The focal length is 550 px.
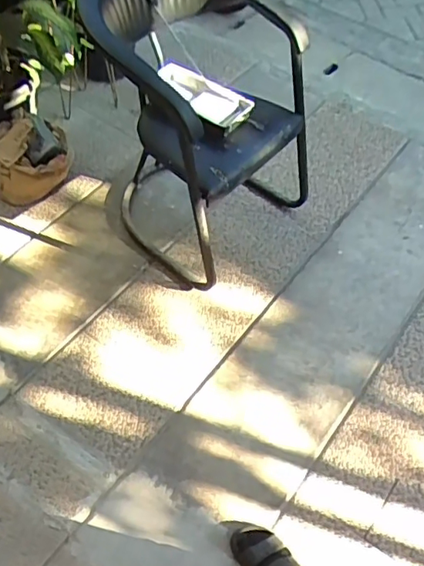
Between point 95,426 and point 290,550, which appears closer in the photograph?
point 290,550

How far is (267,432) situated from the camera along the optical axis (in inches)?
63.29

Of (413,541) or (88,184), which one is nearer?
(413,541)

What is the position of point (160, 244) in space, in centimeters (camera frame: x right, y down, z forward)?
(-18.7, -13.9, 201.4)

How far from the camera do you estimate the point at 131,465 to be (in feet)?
4.974

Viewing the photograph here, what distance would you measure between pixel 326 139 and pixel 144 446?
162.4cm

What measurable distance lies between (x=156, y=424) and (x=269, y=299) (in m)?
0.579

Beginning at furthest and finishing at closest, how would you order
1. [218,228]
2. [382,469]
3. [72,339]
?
[218,228] > [72,339] > [382,469]

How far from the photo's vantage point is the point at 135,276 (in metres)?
1.964

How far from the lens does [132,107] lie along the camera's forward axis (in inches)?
89.90

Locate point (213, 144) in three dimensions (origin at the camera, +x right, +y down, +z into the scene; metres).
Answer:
(0.003, -0.407, 1.656)

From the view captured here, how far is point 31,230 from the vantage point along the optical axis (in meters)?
2.008

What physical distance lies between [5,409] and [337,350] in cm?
104.9

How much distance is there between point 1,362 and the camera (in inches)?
66.25

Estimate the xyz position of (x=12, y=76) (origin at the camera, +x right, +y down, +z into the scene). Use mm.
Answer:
(-748, -770, 2094)

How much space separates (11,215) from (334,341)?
4.189 ft

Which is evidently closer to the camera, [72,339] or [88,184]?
[72,339]

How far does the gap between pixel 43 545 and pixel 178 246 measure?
3.581 ft

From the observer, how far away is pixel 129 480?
1489mm

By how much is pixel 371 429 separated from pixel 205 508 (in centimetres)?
56.3

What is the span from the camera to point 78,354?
173.8 centimetres

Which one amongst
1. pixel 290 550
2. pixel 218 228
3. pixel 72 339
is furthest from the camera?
pixel 218 228

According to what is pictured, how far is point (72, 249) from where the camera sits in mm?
1963
